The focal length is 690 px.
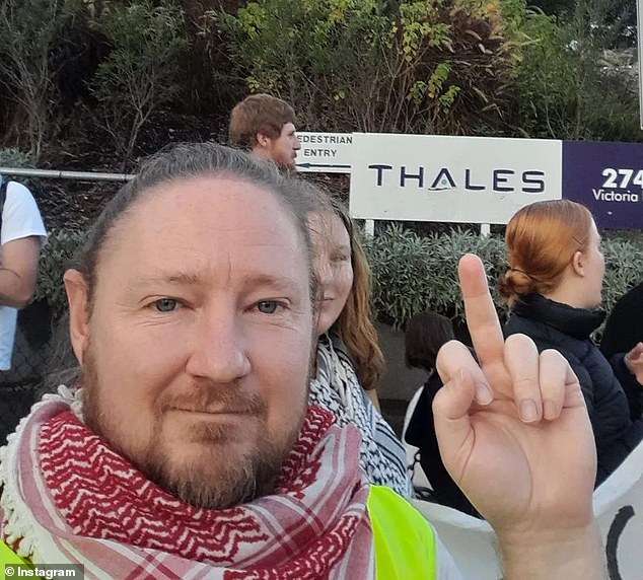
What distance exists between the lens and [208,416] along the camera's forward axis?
82 cm

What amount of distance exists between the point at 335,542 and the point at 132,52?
3.94 m

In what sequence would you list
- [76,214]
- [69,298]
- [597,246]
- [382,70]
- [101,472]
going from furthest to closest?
[382,70], [76,214], [597,246], [69,298], [101,472]

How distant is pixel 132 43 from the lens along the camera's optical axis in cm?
421

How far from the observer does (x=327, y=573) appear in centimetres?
85

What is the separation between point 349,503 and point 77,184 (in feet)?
11.2

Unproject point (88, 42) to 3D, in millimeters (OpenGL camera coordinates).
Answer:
(-1426, 1519, -4258)

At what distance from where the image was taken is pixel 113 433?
33.7 inches

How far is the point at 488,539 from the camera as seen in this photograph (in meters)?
1.66

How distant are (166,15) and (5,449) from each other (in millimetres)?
3871

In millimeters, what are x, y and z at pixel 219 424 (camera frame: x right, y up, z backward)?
(-120, -158, -819)

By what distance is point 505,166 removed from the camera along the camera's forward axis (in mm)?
3809

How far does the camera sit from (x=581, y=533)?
37.5 inches

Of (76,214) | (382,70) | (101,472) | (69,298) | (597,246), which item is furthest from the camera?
(382,70)

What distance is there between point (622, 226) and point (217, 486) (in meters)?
3.47

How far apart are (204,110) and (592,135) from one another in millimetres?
2416

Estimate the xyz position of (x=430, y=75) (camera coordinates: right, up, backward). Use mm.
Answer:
(681, 1340, -4340)

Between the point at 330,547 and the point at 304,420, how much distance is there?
0.19m

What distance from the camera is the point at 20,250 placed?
201cm

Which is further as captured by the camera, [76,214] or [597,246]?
[76,214]

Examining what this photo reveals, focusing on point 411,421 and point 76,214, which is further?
point 76,214

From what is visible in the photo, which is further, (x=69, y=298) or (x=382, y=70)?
(x=382, y=70)

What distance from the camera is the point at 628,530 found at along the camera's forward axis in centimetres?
180
